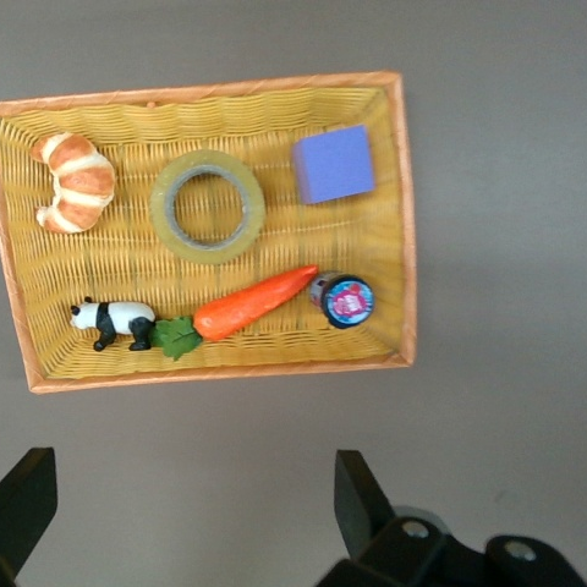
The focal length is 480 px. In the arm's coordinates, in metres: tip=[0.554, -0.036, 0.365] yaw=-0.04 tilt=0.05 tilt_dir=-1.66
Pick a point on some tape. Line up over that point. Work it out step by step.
Tape: pixel (201, 162)
Where the gripper would land: (216, 313)
Offset right in the image ≈ -0.011 m
Offset up in the image ≈ 0.151 m
Image right, in the arm's axes = (cos(yaw), sin(yaw)) = (cos(-0.04), sin(-0.04)) = (0.999, -0.040)
Image up, in the arm's axes = (-sin(yaw), cos(yaw)) = (0.040, 0.999)
Move = offset right · image right + offset up · image up = -0.011 · (0.999, -0.040) + 0.151 · (0.040, 0.999) = (-0.005, 0.151) m
Target = tip + move = (0.554, -0.036) + (-0.005, 0.151) = (0.549, 0.115) m
Distance to move = √((-0.005)² + 0.151²) = 0.151 m
Lined up before moving (within 0.02 m)? 0.151 ≥ 0.02, so no
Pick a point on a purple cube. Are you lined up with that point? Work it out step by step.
Purple cube: pixel (334, 168)
Where the gripper would land: (216, 313)
Offset right in the image ≈ 0.113 m
Offset up in the image ≈ 0.142 m
Image right, in the arm's axes = (cos(yaw), sin(yaw)) = (cos(-0.04), sin(-0.04)) = (0.999, -0.040)
Image up, in the arm's axes = (-sin(yaw), cos(yaw)) = (0.040, 0.999)
Move = offset right · image right + offset up · image up = 0.113 · (0.999, -0.040) + 0.142 · (0.040, 0.999) = (0.119, 0.137) m
Target = tip + move = (0.554, -0.036) + (0.119, 0.137) = (0.673, 0.101) m
Distance to move = √(0.119² + 0.137²) = 0.181 m
Lined up (within 0.02 m)? 0.181 ≥ 0.02, so no
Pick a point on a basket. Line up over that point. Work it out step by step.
Basket: pixel (361, 235)
Where the gripper would land: (216, 313)
Offset right in the image ≈ 0.155 m
Offset up in the image ≈ 0.077 m
Image right, in the arm's axes = (cos(yaw), sin(yaw)) = (cos(-0.04), sin(-0.04)) = (0.999, -0.040)
Image up, in the arm's axes = (-sin(yaw), cos(yaw)) = (0.040, 0.999)
Move = offset right · image right + offset up · image up = 0.155 · (0.999, -0.040) + 0.077 · (0.040, 0.999) = (0.158, 0.071) m
Target = tip + move = (0.554, -0.036) + (0.158, 0.071) = (0.712, 0.035) m
Distance to move = √(0.158² + 0.071²) = 0.173 m
Lined up before moving (within 0.02 m)? 0.173 ≥ 0.02, so no
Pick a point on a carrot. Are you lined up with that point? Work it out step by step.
Carrot: pixel (223, 317)
Where the gripper would land: (216, 313)
Offset right in the image ≈ 0.007 m
Offset up in the image ≈ -0.004 m
Image right, in the arm's axes = (cos(yaw), sin(yaw)) = (cos(-0.04), sin(-0.04)) = (0.999, -0.040)
Image up, in the arm's axes = (-sin(yaw), cos(yaw)) = (0.040, 0.999)
Move = offset right · image right + offset up · image up = 0.007 · (0.999, -0.040) + (-0.004) · (0.040, 0.999) = (0.007, -0.004) m
Target = tip + move = (0.554, -0.036) + (0.007, -0.004) = (0.561, -0.040) m
Distance to move = √(0.007² + (-0.004)²) = 0.008 m
Lined up (within 0.02 m)? 0.008 < 0.02, so yes
